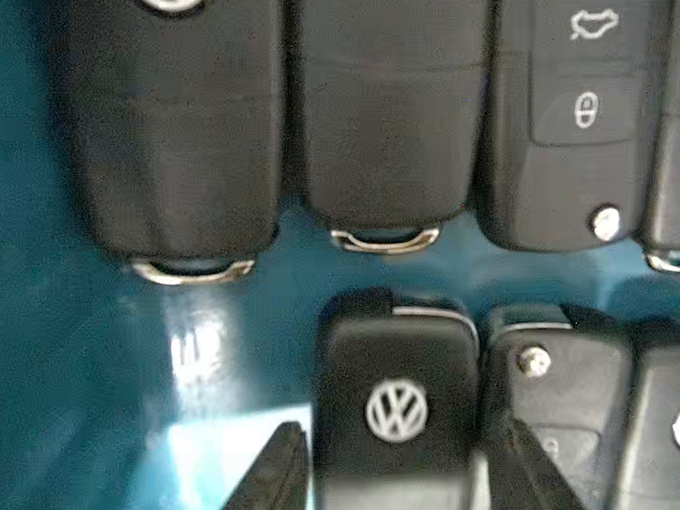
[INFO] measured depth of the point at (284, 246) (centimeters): 10.1
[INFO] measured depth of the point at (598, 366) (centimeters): 9.8
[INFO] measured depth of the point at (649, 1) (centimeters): 7.1
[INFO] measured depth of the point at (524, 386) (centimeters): 9.8
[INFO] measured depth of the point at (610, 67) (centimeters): 7.4
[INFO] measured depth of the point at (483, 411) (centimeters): 10.1
